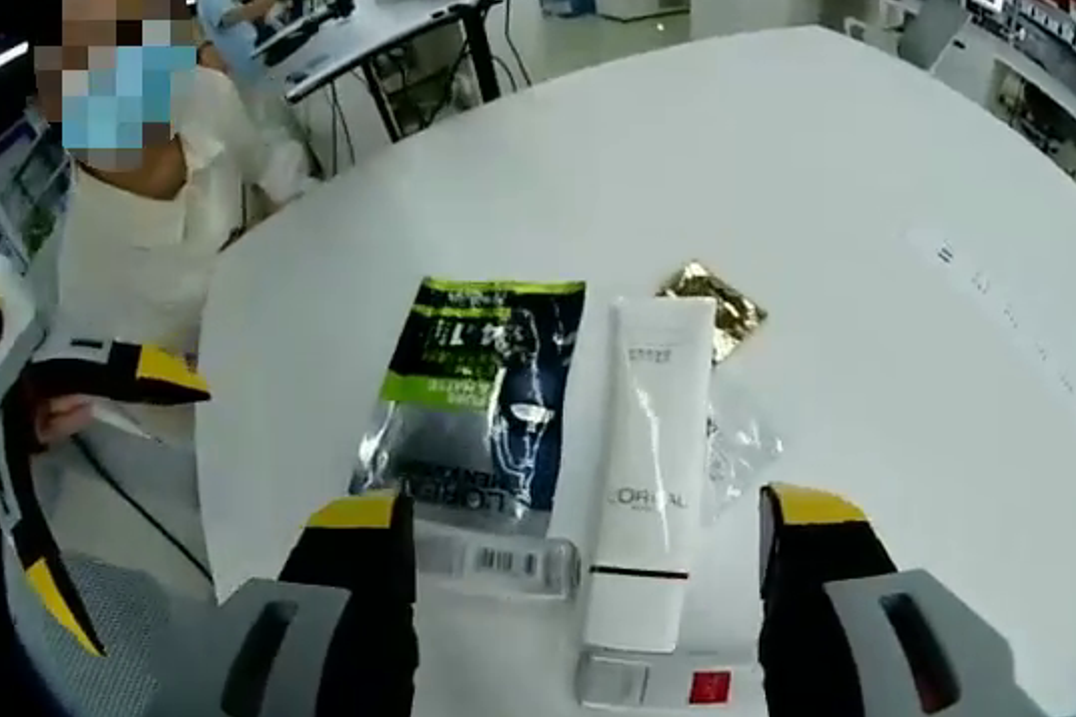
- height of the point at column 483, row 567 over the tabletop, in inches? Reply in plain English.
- It's 1 in up.
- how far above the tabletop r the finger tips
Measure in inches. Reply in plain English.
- The drop is 3 in.
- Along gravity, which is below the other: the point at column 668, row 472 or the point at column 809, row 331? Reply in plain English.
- It's the point at column 809, row 331.
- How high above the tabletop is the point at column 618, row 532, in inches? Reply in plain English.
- Its height is 1 in.
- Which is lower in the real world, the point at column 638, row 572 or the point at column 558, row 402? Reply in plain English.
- It's the point at column 558, row 402.
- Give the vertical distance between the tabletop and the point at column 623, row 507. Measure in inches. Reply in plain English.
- It's 1 in up.
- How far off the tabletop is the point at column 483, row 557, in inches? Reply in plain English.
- It's 1 in up.
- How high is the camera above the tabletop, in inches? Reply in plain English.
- The camera is at 8 in.
